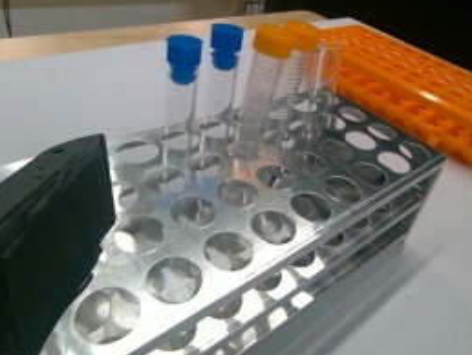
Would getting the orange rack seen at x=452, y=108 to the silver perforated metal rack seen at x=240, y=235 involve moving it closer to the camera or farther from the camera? closer
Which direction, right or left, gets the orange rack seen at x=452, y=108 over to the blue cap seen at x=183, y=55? left
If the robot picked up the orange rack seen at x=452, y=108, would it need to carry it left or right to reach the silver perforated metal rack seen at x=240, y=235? left
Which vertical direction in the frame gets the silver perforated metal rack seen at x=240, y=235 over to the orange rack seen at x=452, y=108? up
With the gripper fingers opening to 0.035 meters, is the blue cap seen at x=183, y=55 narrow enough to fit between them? yes
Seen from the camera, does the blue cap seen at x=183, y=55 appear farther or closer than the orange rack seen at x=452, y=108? closer
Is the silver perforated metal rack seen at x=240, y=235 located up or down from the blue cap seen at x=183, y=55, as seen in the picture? down
